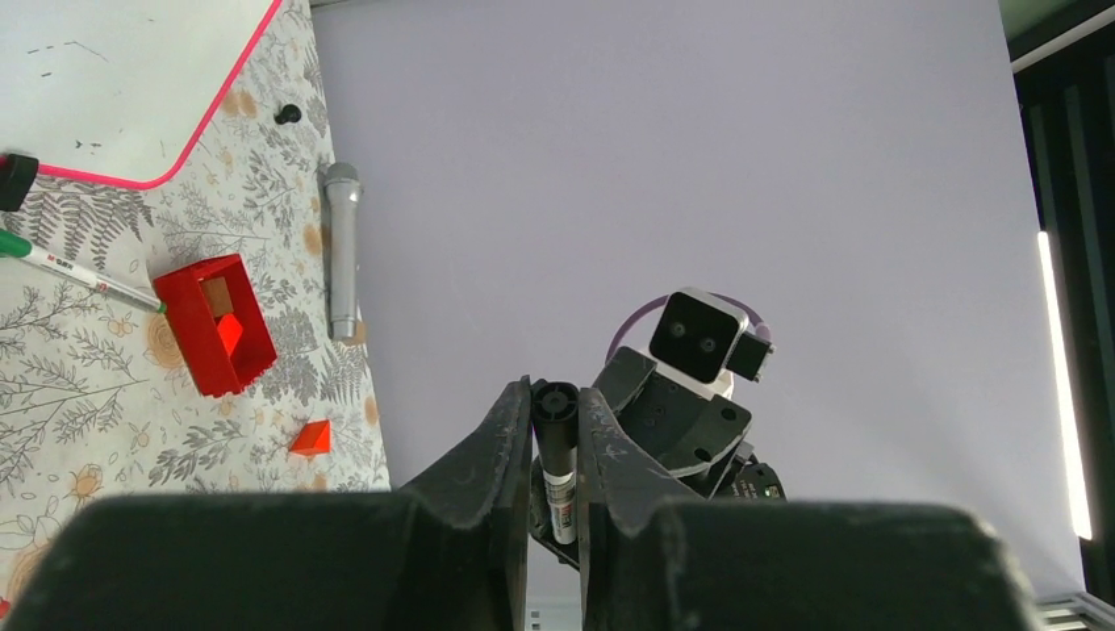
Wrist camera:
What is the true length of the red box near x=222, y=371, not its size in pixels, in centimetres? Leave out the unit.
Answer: 10.4
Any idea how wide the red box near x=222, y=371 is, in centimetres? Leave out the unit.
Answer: 6.9
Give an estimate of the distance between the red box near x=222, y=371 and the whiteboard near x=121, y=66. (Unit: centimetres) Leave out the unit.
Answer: 21.7
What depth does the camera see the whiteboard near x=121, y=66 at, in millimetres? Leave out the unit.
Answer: 307
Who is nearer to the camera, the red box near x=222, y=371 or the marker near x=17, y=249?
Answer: marker
